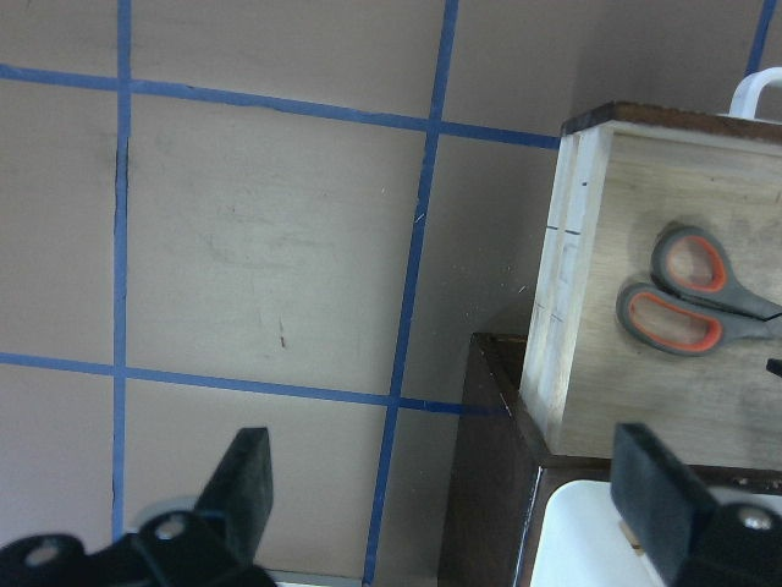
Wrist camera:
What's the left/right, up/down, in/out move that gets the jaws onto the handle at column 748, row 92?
Right: 6.7 inches; up: 4.4 inches; forward: 6.9 inches
